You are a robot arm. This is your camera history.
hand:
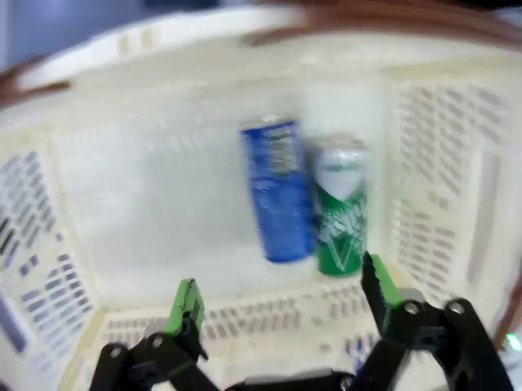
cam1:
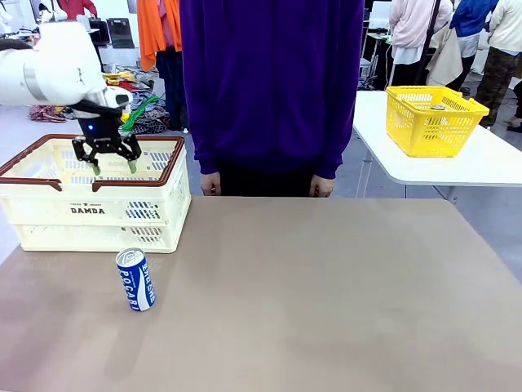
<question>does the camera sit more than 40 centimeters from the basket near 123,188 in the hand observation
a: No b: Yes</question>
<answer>a</answer>
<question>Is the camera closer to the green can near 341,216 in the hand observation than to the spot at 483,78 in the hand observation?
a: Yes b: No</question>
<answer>b</answer>
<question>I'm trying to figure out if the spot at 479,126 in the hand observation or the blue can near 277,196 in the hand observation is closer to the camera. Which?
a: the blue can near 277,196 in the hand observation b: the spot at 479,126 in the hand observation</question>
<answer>b</answer>
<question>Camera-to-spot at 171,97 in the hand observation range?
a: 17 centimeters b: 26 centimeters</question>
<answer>b</answer>
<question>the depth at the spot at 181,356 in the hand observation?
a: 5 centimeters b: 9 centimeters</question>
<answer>b</answer>
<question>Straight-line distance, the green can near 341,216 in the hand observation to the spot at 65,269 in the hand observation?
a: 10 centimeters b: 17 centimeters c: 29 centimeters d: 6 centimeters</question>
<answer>c</answer>
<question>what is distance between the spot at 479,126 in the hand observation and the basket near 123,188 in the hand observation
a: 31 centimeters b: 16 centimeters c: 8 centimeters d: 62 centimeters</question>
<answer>a</answer>
